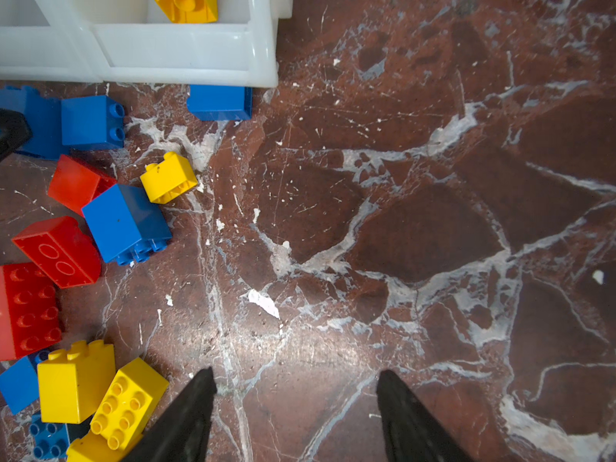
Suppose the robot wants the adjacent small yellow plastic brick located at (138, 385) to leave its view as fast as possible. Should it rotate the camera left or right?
Right.
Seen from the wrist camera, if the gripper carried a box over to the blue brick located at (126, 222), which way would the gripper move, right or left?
Left.
